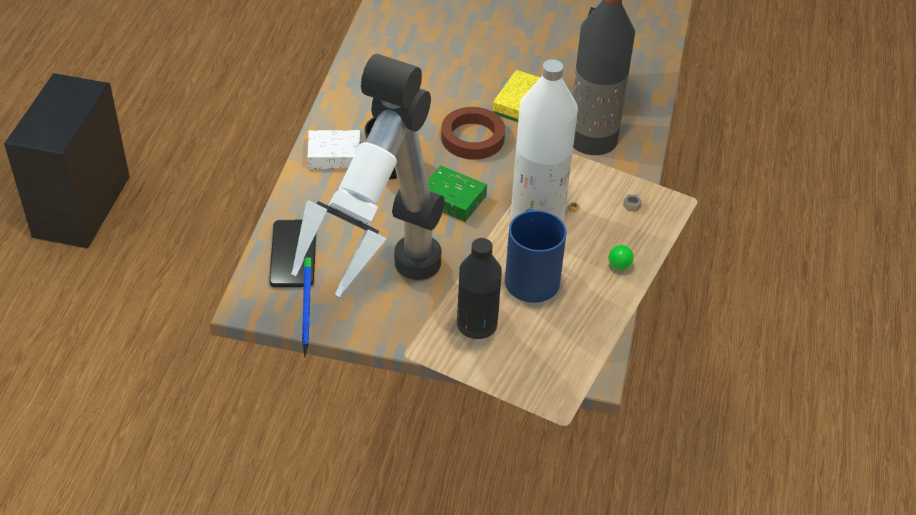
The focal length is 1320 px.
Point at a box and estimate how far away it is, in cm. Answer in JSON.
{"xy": [332, 148], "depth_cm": 221.6}
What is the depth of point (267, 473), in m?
2.743
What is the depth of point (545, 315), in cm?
201.3
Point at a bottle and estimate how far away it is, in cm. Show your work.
Position in the image: (479, 292)
Edge pixels: (459, 287), (499, 289)
Size in the image = sqrt((499 - 459)^2 + (289 - 287)^2) = 40 px
True size: about 5.9 cm
Depth = focal length * true size / size in the image = 1320 * 5.9 / 40 = 194.7 cm
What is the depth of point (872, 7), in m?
3.933
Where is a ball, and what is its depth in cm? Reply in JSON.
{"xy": [620, 257], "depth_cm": 205.4}
